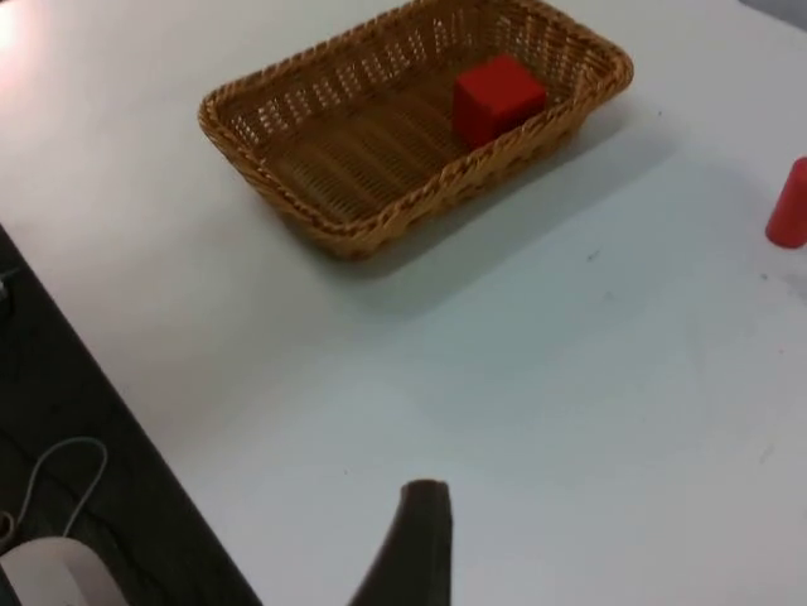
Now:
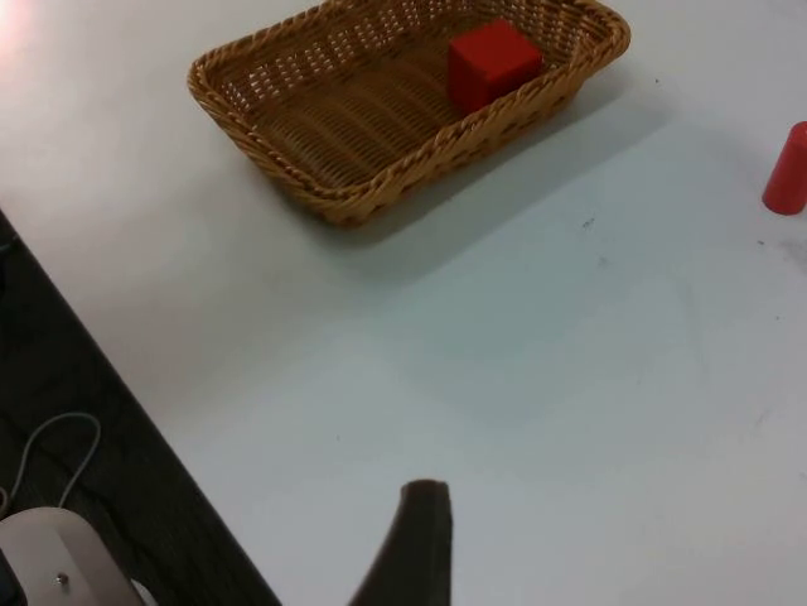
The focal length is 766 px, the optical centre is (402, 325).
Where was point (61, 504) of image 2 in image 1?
[67, 531]
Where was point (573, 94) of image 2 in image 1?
[577, 127]
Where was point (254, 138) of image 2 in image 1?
[263, 173]
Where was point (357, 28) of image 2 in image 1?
[364, 62]
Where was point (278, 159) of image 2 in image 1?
[286, 195]
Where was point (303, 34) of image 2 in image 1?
[311, 69]
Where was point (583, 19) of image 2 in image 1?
[587, 54]
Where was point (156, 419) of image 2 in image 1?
[166, 453]
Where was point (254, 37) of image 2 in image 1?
[263, 72]
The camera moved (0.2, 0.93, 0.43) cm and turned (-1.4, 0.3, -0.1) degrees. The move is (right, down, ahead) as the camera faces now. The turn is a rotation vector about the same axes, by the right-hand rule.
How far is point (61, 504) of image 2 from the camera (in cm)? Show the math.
Match in image 1: (67, 531)
Lens distortion: small
With the camera's turn undone = (67, 531) rotated by (1.4, -0.3, 0.1) degrees = (64, 511)
Parallax in y = 511 - 504 = 7 px, too small to triangulate
Depth by eye: about 124.0 cm
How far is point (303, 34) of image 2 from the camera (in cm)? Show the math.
Match in image 1: (311, 69)
Lens distortion: small
With the camera's turn undone = (311, 69) rotated by (1.4, -0.3, 0.1) degrees = (307, 48)
Parallax in y = 48 - 34 = 14 px
Pixels from centre = 48 - 325 = -277 px
Depth = (focal length * move down - pixels from centre * move ahead) / parallax = (766 * 0.93 - (-277) * 0.43) / 14 = (712.38 - (-119.11)) / 14 = 831.49 / 14 = 59.4 cm
